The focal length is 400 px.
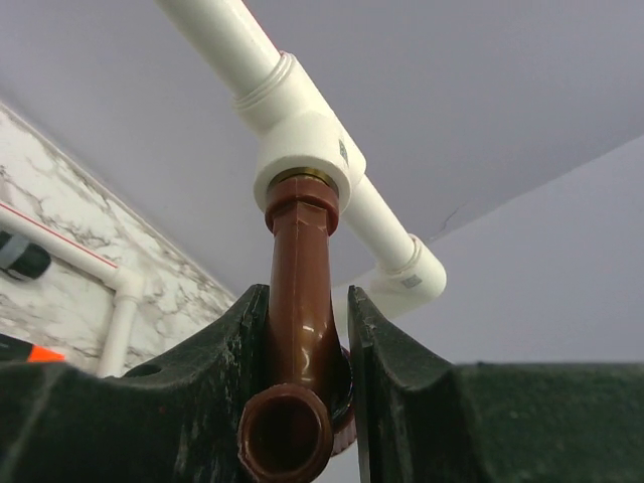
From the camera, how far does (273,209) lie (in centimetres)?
14.0

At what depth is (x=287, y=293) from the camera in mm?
114

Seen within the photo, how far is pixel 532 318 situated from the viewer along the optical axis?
19.75 inches

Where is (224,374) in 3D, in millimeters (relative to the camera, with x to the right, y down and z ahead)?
(-18, 23, 69)

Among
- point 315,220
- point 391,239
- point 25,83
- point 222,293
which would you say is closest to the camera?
point 315,220

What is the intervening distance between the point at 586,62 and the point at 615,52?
0.118 ft

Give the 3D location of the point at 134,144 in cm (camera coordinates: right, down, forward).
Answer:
(-27.0, -14.2, 55.4)

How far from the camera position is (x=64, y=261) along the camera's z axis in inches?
18.62

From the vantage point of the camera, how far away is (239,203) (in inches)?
24.66

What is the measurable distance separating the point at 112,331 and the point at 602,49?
0.708 meters

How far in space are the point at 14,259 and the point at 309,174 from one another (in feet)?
1.305

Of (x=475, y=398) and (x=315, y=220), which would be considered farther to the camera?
(x=315, y=220)

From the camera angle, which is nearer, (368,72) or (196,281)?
(368,72)

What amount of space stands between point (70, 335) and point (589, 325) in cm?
59.6

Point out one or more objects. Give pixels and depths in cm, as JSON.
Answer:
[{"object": "dark brown faucet", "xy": [300, 303], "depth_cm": 11.1}]

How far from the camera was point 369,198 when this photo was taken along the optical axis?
204 mm

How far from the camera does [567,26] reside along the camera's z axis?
48.2 centimetres

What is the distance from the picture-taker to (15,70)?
486 mm
